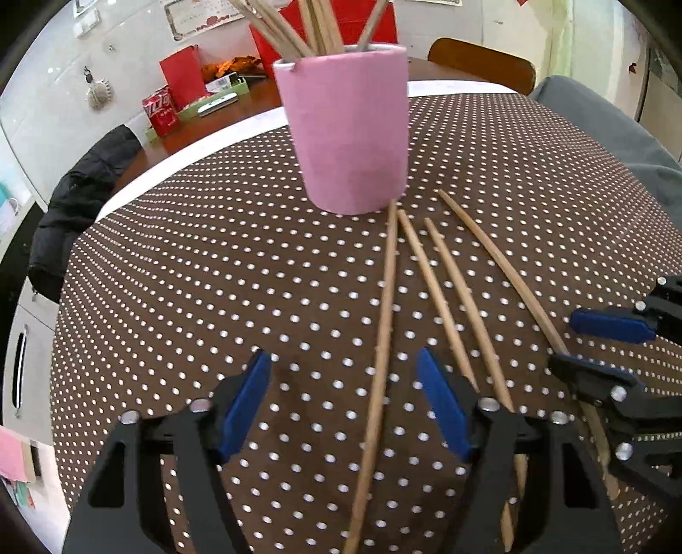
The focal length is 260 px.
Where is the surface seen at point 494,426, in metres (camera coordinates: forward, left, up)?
(0.061, -0.045, -0.042)

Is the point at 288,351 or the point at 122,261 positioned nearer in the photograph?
the point at 288,351

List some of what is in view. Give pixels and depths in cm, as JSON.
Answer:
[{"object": "dotted brown tabletop", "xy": [213, 298], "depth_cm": 15.6}]

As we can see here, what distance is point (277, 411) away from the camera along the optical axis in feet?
0.382

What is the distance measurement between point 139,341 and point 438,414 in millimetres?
193

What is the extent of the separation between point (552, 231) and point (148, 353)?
12.05 inches

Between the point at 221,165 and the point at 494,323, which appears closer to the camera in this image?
the point at 494,323

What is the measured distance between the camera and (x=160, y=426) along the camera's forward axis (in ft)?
0.203

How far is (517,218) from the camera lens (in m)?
0.160

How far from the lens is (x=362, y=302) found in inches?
5.59

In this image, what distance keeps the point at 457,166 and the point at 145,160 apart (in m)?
0.527

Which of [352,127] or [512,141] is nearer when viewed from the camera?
[352,127]

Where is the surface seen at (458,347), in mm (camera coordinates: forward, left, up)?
(119, -58, -31)

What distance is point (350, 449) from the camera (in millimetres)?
103

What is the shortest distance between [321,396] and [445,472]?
0.234 feet

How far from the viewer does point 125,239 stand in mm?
213

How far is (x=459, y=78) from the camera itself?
38.1 cm

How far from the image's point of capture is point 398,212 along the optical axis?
0.567ft
